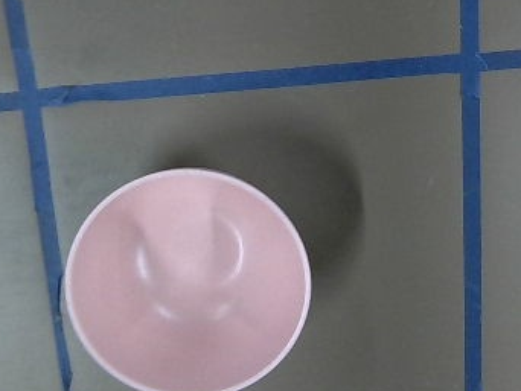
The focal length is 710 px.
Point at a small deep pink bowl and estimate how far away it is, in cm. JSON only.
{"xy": [188, 280], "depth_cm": 39.5}
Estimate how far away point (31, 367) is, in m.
0.411
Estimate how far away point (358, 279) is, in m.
0.402
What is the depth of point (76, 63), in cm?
37.0
